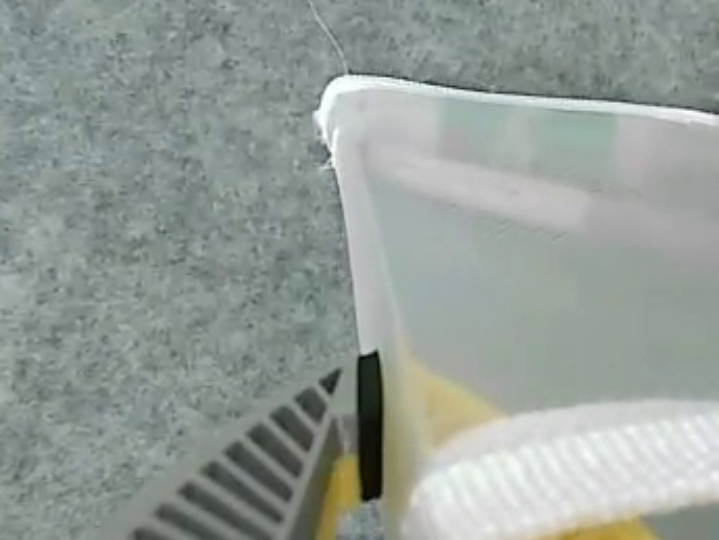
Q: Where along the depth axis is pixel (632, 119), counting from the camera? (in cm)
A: It's roughly 28.3 cm from the lens.
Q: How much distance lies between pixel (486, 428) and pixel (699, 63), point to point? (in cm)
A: I'd say 22.3 cm.
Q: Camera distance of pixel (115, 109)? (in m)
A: 0.272 m or so.
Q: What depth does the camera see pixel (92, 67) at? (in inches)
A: 10.7 in.
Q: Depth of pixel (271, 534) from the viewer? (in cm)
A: Close to 9.4 cm.
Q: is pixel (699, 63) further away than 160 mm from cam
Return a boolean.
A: True
